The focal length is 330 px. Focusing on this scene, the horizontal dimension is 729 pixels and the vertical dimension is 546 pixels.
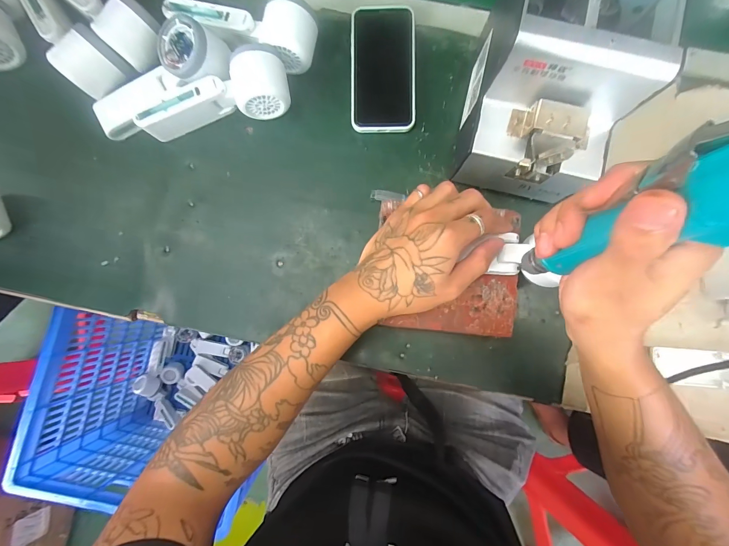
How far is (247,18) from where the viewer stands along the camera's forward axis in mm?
352

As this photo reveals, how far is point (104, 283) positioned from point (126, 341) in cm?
67.7

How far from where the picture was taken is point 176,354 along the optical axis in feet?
3.394

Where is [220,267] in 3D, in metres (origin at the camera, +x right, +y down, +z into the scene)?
(-0.165, -0.007, 0.373)

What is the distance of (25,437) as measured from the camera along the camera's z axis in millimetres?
666

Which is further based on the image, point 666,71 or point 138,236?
point 138,236

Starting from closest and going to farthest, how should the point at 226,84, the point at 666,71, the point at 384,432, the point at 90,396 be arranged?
the point at 666,71 < the point at 226,84 < the point at 384,432 < the point at 90,396

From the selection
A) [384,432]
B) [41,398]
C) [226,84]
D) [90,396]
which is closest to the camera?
[226,84]

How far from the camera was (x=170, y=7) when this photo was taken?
0.364m

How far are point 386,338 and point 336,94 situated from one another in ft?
0.960

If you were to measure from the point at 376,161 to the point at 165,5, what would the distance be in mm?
289

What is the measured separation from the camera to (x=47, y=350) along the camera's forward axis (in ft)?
2.221

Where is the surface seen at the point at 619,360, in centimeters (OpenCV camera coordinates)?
(17.8, 6.1, 22.7)

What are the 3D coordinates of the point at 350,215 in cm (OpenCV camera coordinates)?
(-1.6, -6.7, 38.0)

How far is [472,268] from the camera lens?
28.7 cm

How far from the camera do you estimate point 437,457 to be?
0.430 meters

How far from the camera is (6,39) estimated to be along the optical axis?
0.377 m

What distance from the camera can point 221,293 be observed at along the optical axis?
1.208ft

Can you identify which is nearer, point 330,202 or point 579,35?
point 579,35

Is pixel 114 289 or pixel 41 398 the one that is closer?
pixel 114 289

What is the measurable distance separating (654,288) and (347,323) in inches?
8.12

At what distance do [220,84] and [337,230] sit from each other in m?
0.199

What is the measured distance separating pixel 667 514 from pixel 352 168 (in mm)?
418
